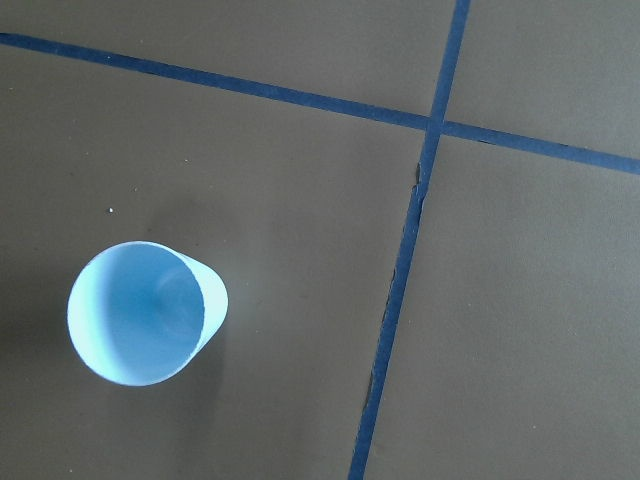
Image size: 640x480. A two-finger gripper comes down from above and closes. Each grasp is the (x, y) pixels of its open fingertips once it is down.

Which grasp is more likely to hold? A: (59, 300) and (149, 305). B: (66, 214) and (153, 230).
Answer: A

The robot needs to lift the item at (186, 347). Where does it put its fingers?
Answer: [[139, 235], [173, 382]]

